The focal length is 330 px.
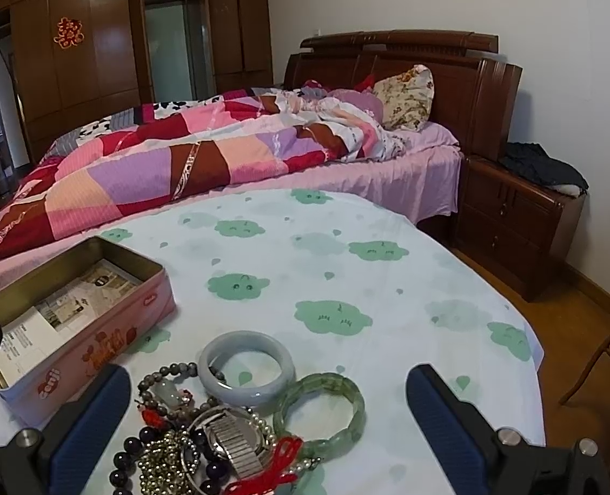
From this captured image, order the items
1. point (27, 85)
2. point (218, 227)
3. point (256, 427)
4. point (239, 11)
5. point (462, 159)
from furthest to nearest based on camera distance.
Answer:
point (239, 11) > point (27, 85) > point (462, 159) > point (218, 227) > point (256, 427)

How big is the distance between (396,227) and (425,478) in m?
0.318

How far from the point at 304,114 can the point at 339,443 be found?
1.418m

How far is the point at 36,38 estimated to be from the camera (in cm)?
180.9

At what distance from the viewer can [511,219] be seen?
118.0 cm

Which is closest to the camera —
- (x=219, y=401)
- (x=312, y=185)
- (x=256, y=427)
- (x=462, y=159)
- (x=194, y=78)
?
(x=256, y=427)

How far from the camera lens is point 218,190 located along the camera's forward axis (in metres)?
0.959

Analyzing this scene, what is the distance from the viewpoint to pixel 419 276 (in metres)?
0.341

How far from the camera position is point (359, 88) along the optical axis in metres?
1.732

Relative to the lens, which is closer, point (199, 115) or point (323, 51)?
point (199, 115)

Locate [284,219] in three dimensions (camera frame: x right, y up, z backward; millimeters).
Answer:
(-28, 39, -455)

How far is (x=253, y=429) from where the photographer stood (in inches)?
7.32

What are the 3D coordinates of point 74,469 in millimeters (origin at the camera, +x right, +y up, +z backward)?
(-55, -54, -52)

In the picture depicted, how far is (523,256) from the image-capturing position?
1.157 metres

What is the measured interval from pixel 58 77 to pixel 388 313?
134.03 inches

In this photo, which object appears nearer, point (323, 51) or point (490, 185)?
point (490, 185)

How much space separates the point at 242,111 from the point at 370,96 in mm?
647

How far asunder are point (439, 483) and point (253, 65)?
12.123 feet

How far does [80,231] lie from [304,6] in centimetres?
282.6

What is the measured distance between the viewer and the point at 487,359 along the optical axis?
23.5 centimetres

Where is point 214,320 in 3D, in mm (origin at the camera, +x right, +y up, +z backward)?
(-84, -68, -295)

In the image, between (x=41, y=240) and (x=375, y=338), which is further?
(x=41, y=240)

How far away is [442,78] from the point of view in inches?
55.60
